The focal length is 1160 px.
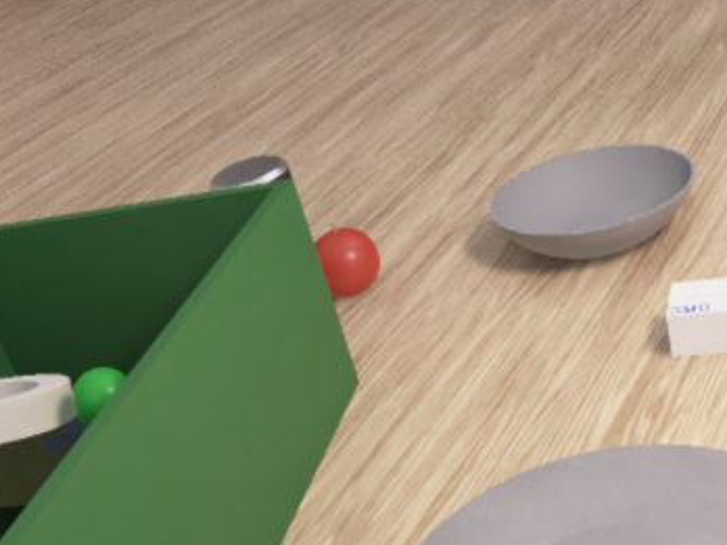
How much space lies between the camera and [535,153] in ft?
3.95

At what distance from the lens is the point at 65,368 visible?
941 millimetres

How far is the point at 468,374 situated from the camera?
848mm

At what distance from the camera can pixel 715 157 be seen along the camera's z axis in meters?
1.07

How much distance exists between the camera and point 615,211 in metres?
1.02

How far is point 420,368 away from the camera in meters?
0.88

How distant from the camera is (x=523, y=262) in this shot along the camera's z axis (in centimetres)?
98.9
